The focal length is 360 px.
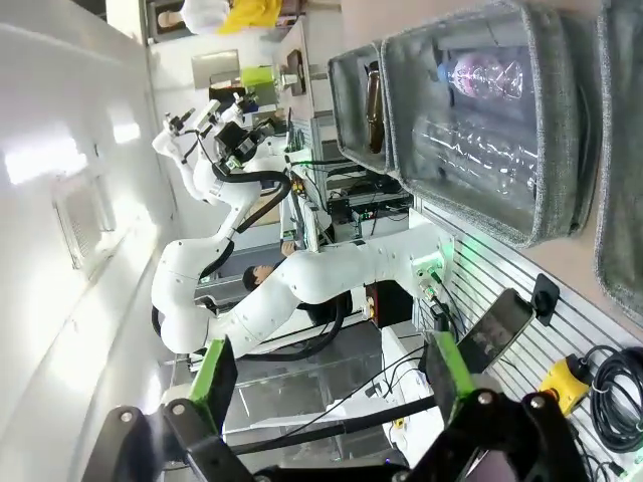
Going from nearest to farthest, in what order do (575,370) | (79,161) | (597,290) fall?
1. (597,290)
2. (575,370)
3. (79,161)

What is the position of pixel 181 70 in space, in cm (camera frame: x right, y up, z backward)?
(-199.4, 251.3, -446.6)

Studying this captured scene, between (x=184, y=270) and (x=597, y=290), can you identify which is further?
(x=184, y=270)

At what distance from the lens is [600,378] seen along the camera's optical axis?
0.41 meters

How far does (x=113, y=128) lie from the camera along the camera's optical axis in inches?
121.98

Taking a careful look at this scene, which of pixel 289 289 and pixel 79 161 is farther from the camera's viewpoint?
pixel 79 161

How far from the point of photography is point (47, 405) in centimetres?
157.1

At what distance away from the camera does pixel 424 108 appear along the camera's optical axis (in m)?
0.49

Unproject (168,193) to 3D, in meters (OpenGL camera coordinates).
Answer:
(-2.055, 0.731, -4.528)

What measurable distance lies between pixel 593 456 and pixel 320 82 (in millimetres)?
2156

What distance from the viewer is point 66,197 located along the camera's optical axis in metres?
2.22

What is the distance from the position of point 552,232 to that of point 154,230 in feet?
13.80

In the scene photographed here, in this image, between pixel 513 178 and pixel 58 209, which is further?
pixel 58 209

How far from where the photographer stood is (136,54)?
379.7 centimetres

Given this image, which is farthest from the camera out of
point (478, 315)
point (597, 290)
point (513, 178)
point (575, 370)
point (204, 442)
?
point (478, 315)

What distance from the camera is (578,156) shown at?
25.0cm

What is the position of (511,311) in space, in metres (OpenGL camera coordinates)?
(0.311, -0.105, -0.534)

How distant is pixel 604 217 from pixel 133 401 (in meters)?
3.29

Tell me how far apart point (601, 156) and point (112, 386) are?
10.109 feet

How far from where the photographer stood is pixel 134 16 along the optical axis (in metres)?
3.57

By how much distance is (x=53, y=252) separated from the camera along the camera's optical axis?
1979 mm

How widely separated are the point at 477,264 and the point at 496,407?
2.341 ft

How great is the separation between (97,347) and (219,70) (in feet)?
13.25
